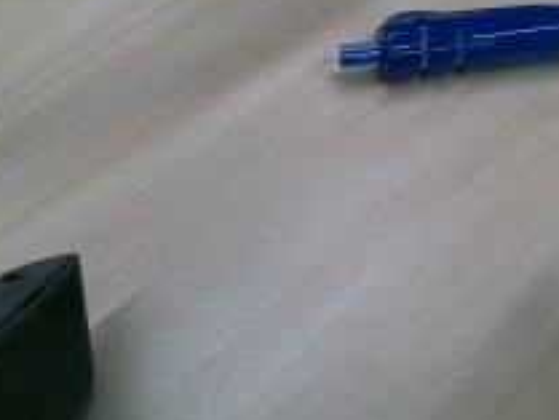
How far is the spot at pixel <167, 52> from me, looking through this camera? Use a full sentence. The spot at pixel <167, 52> is at a depth of 0.138 metres.
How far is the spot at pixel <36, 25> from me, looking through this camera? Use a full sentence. The spot at pixel <36, 25> is at a depth of 0.143 metres.
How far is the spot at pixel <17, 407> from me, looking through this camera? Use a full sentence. The spot at pixel <17, 407> is at a depth of 0.068 metres.
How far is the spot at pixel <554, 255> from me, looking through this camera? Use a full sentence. The spot at pixel <554, 255> is at a depth of 0.109 metres.
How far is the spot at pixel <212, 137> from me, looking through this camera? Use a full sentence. The spot at pixel <212, 137> is at a depth of 0.125 metres.
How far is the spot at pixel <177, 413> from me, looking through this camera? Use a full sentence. The spot at pixel <177, 413> is at a depth of 0.096 metres.
